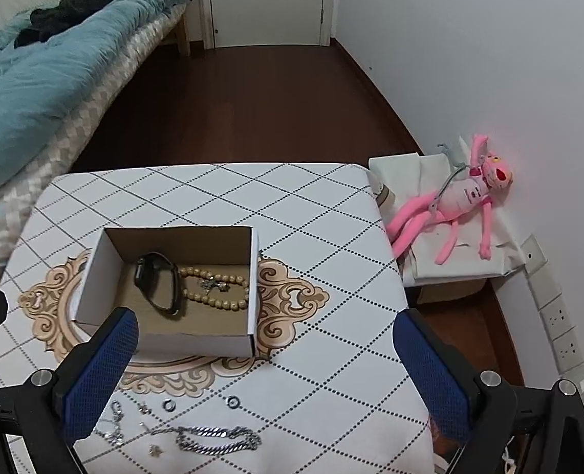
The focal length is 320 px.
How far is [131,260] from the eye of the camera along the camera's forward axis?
1.149ft

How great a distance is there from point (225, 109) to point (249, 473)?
1.449 m

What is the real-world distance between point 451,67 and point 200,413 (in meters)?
1.088

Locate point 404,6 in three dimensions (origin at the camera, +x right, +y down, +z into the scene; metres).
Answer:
(0.489, -0.933, 0.986)

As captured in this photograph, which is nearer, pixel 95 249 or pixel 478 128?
pixel 95 249

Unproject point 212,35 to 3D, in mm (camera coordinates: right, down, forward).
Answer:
(-536, -1413, 1836)

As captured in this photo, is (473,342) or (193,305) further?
(473,342)

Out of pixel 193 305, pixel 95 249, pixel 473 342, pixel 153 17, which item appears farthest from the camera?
pixel 153 17

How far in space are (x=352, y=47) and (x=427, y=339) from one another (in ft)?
6.592

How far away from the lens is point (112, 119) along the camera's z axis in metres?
1.324

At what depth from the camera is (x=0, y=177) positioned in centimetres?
37.2

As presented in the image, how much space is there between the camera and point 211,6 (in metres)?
1.653

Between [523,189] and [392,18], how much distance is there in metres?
0.983

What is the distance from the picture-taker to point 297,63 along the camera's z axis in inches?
70.35

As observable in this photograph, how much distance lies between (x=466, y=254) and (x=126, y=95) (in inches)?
70.45

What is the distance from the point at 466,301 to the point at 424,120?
66.7cm

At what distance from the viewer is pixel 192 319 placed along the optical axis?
0.323 meters

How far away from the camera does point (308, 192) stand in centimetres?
45.3

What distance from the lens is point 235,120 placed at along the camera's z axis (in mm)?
1330

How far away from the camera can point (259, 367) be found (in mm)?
300

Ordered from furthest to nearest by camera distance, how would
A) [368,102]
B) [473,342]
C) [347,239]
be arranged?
[368,102]
[473,342]
[347,239]

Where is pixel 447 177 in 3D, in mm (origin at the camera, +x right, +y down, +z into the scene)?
(451, -166, 823)

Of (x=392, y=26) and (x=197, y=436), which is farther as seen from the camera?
(x=392, y=26)
